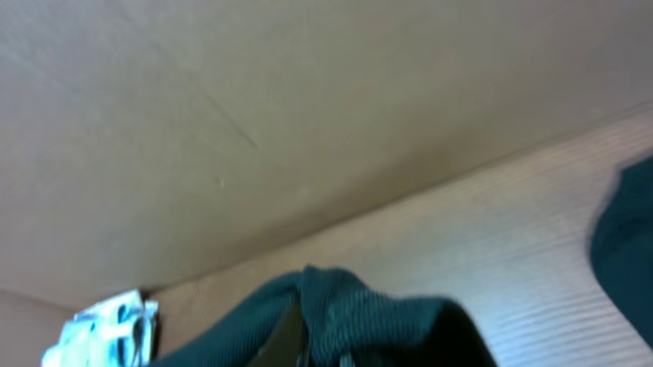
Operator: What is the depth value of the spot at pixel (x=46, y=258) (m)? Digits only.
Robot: 0.730
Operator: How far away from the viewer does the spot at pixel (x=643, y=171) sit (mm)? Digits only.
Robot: 484
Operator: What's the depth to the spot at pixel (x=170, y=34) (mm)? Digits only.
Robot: 387
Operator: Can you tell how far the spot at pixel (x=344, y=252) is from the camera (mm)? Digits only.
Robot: 673
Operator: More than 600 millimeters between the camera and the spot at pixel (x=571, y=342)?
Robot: No.
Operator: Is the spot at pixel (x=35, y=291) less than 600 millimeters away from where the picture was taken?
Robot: No.
